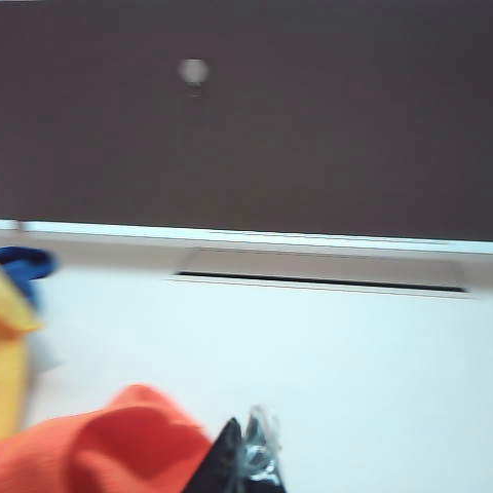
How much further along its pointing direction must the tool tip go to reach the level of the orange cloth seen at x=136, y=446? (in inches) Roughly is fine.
Roughly 5 in ahead of the tips.
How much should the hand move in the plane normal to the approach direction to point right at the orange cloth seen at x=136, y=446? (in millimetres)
Move the gripper 87 mm to the left and 173 mm down.
